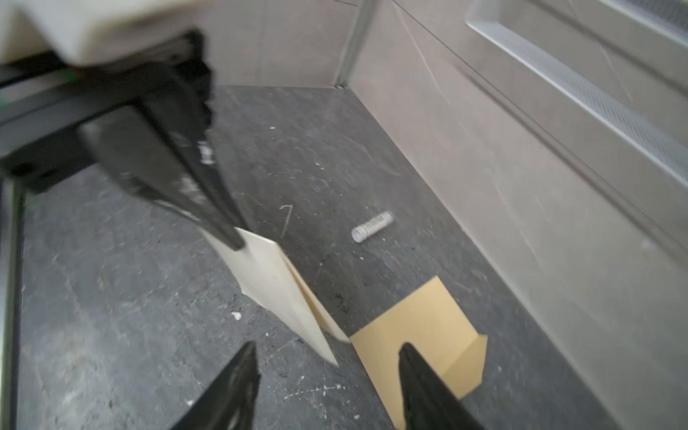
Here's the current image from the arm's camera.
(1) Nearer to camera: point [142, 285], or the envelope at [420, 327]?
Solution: It looks like point [142, 285] is nearer.
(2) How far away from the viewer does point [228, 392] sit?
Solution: It's about 2.7 in away.
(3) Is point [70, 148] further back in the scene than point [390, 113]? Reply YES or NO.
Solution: NO
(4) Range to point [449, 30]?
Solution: Around 21.0 in.
